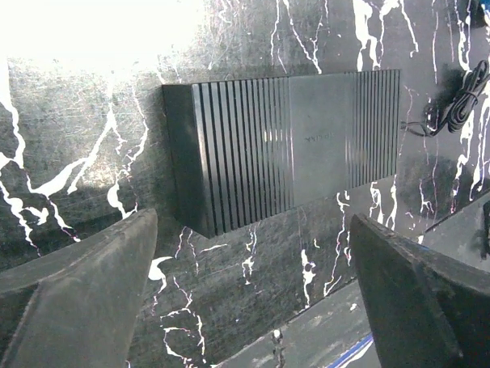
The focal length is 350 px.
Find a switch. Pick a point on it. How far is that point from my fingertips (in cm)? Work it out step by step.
Where the fingertips would meet: at (251, 219), depth ≈ 14.9 cm
Switch: at (293, 146), depth ≈ 17.1 cm
Forward = object depth - fingertip depth = 17.1 - 14.9 = 2.2 cm
Right of the fingertips ≈ 2.0 cm
Down from the fingertips ≈ -3.3 cm
Straight-line distance = sqrt(forward^2 + right^2 + down^2) = sqrt(2.2^2 + 2.0^2 + (-3.3)^2) = 4.4 cm
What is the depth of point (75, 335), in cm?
8.5
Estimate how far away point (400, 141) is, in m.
0.27
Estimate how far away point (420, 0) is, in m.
0.25
